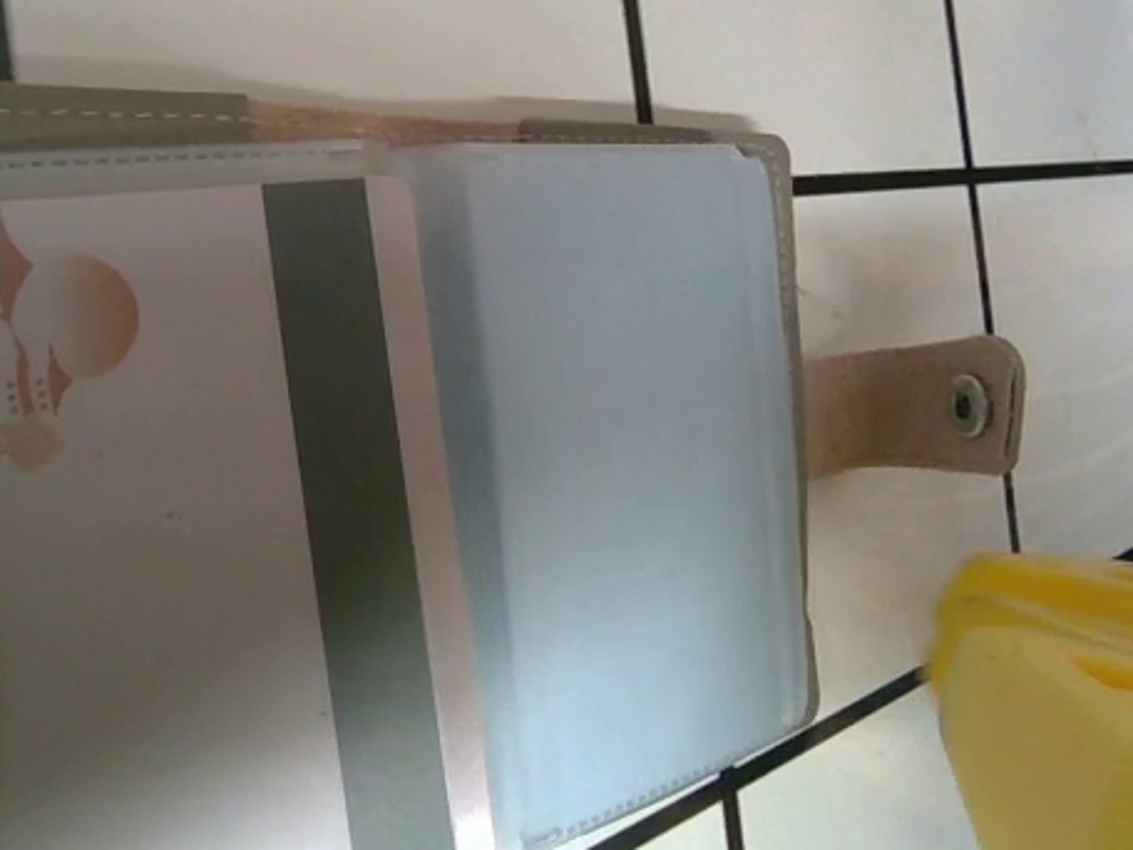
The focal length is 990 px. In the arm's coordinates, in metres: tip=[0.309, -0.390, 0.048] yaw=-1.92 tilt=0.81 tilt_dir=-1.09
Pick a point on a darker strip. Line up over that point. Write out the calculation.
Darker strip: at (321, 234)
Where the gripper would land: (337, 624)
Error right in the picture ≈ -0.002 m
Error up in the picture ≈ 0.046 m
Picture right, in the arm's axes = (cos(yaw), sin(yaw)) = (cos(-1.92), sin(-1.92)) = (-0.342, -0.940)
Picture up, in the arm's axes = (-sin(yaw), cos(yaw)) = (0.940, -0.342)
Move = error right · picture right + error up · picture up = -0.002 · (-0.342, -0.940) + 0.046 · (0.940, -0.342) = (0.044, -0.014) m
New position = tip + move = (0.309, -0.390) + (0.044, -0.014) = (0.353, -0.404) m
Length of the move = √(0.044² + (-0.014)²) = 0.046 m
Already lined up (within 0.02 m)? 0.046 ≥ 0.02, so no
